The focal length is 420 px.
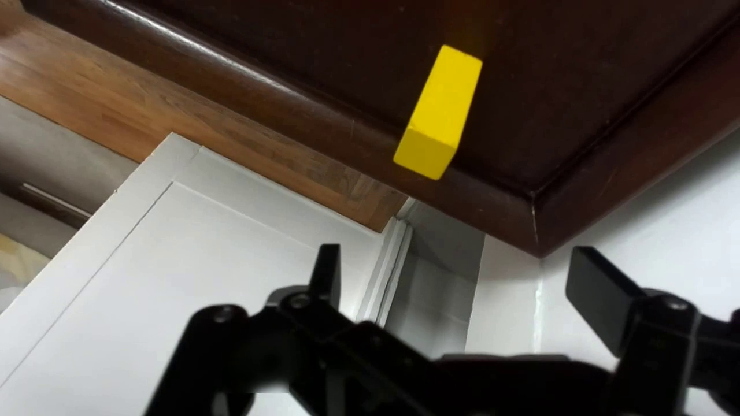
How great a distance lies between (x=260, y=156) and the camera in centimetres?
149.4

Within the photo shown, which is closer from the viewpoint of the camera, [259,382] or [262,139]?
[259,382]

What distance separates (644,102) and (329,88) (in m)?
0.199

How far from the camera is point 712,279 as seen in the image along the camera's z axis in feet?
0.748

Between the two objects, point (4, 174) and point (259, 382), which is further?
point (4, 174)

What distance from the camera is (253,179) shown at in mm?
1549

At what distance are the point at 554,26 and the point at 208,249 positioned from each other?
1.290 m

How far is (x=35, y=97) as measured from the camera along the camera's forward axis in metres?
1.644

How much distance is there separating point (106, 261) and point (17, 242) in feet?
4.188

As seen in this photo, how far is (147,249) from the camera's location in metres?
1.284

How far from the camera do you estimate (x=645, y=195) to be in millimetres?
299

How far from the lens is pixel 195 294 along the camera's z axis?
1.245m

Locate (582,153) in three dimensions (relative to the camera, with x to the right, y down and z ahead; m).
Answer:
(0.138, -0.037, 0.281)

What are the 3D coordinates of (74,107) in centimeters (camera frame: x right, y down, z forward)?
(-113.1, -39.0, 161.0)

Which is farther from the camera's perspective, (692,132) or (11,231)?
(11,231)

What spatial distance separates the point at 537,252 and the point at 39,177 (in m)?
2.568

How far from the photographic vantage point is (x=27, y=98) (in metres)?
1.667

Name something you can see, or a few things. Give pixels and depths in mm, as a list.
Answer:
- block [443,104]: 221 mm
